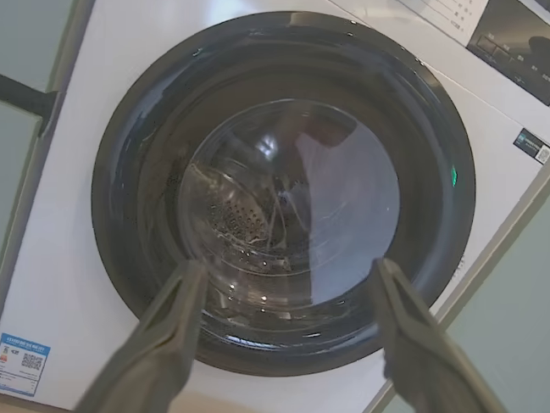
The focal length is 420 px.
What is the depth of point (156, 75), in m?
0.45
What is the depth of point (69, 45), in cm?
44.7
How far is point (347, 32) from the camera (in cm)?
45.5
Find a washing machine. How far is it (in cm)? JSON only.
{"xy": [330, 85], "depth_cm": 49.4}
